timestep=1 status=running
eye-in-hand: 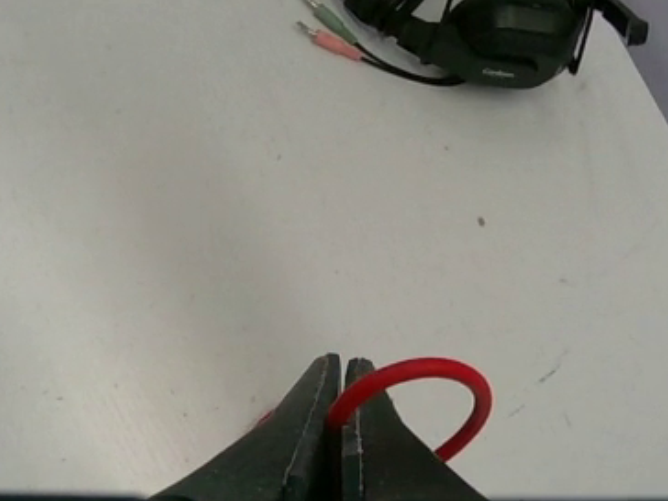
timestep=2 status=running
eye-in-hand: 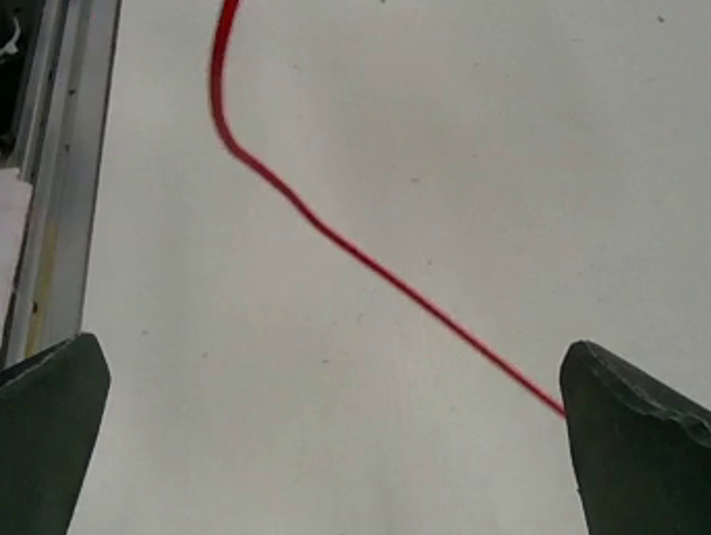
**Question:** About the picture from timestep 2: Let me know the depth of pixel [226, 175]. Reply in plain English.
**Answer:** Looks like 0.529 m.

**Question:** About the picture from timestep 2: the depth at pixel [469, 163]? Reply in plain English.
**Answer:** 0.530 m from the camera.

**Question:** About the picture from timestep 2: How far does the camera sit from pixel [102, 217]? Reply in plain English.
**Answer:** Roughly 0.509 m.

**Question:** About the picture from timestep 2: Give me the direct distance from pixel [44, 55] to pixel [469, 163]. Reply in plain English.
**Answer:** 0.330 m or so.

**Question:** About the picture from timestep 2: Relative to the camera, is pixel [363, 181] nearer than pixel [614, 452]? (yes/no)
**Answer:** No

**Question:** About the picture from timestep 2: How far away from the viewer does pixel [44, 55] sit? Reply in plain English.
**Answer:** About 0.609 m.

